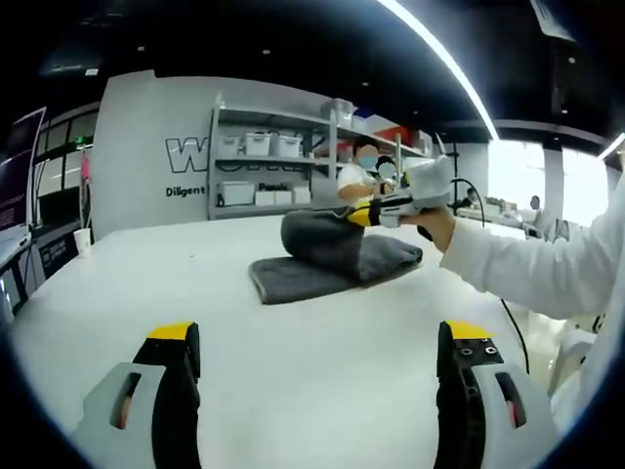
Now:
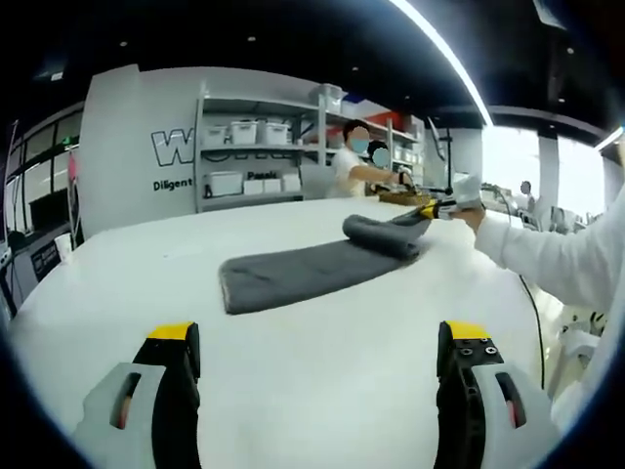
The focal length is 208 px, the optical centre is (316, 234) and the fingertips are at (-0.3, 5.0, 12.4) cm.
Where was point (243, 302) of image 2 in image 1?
[275, 295]
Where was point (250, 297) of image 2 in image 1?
[280, 291]
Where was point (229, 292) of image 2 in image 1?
[264, 286]
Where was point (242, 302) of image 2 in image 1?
[274, 295]
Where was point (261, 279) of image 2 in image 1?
[288, 277]
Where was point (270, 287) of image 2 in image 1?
[299, 283]
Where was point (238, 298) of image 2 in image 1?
[271, 291]
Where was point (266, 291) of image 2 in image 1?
[292, 287]
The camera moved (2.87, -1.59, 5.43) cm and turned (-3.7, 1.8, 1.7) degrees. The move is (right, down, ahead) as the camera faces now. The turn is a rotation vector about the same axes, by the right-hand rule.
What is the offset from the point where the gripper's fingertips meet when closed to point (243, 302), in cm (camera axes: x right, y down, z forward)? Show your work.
Same point in image 1: (275, 295)
Lens distortion: too large to triangulate
Depth ~ 24.3 cm
Right of the camera ~ -9.3 cm
Down from the camera ~ 8.7 cm
From the fingertips = (right, down, depth) - fingertips = (-9.3, 8.7, 24.3) - (-0.3, 5.0, 12.4) = (-9.0, 3.7, 11.9) cm
Would the fingertips close on that exact spot? no
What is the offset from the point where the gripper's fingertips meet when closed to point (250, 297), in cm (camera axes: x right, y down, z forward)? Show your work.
Same point in image 1: (280, 291)
Lens distortion: too large to triangulate
Depth ~ 25.6 cm
Right of the camera ~ -8.8 cm
Down from the camera ~ 8.3 cm
From the fingertips = (right, down, depth) - fingertips = (-8.8, 8.3, 25.6) - (-0.3, 5.0, 12.4) = (-8.5, 3.3, 13.2) cm
Would the fingertips close on that exact spot? no
